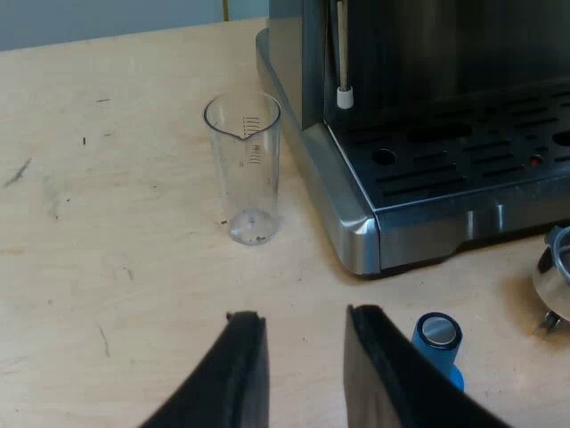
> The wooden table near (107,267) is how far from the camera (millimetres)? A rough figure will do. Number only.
419
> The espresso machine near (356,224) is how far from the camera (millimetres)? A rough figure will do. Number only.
375
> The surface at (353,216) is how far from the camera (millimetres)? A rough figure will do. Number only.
380
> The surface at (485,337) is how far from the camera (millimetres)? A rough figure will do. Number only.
375
